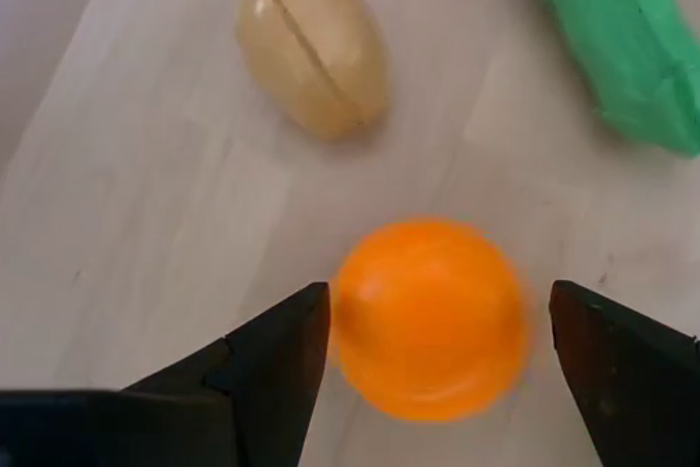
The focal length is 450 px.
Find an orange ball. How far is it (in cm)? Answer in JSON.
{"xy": [429, 306], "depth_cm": 9.8}
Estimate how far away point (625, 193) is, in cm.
13.7
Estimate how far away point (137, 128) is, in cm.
13.2
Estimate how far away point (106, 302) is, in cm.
12.5
